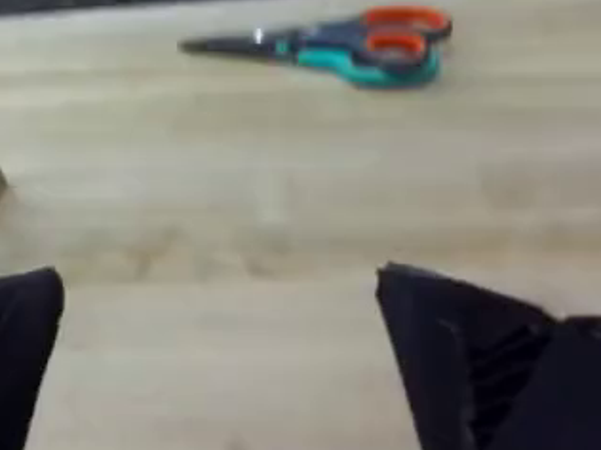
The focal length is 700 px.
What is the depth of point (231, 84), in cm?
54.5
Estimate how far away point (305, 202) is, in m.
0.455
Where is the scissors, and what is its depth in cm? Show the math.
Location: (373, 48)
Endpoints: (181, 46), (436, 46)
Size in the image = 436 - 181 = 255 px
True size ~ 20.3 cm
Depth = focal length * true size / size in the image = 700 * 20.3 / 255 = 55.7 cm
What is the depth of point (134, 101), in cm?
54.5
